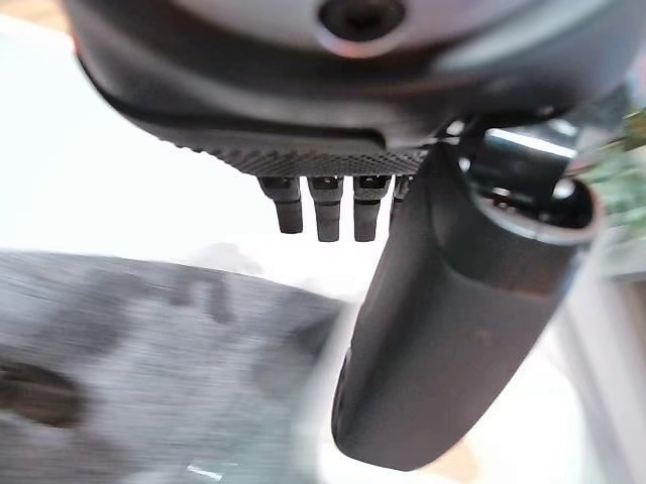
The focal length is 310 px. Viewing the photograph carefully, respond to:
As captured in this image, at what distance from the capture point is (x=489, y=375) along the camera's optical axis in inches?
2.54

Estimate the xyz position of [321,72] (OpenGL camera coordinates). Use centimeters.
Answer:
(-0.2, 2.9, -4.8)

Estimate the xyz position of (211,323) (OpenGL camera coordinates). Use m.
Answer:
(-0.231, -0.125, -0.560)

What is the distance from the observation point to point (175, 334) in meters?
0.529

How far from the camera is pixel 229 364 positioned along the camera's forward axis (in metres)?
0.556

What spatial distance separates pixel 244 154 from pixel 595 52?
6.7cm

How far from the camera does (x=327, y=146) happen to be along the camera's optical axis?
0.210 feet

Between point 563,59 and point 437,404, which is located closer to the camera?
point 563,59

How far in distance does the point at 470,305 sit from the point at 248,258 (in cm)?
60.2

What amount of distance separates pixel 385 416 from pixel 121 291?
56.3cm

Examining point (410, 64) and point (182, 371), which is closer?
point (410, 64)

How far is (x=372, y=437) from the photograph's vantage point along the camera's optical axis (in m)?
0.088

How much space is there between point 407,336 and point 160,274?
0.574m

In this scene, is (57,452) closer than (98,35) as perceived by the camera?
No

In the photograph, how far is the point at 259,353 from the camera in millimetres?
586

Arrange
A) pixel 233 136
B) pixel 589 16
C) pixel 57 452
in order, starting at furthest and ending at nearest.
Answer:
pixel 57 452
pixel 233 136
pixel 589 16

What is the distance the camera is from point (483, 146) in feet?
0.167

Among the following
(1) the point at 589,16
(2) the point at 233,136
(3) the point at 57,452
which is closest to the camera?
(1) the point at 589,16

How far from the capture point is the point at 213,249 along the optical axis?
59.1 cm

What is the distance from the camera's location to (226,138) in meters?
0.064

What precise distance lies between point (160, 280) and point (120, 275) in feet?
0.195

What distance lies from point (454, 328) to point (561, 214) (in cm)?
2.7

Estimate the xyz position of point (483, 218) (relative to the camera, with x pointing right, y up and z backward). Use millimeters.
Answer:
(23, 6, -49)
